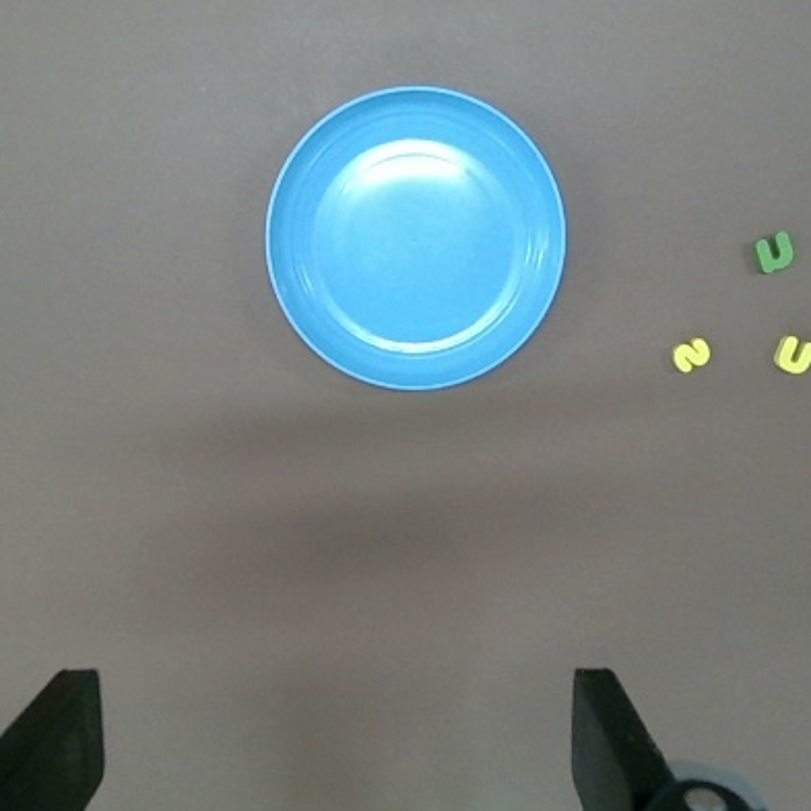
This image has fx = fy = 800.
Measured from the fingertips, the blue plate located at 417,230 is 414 millimetres away.
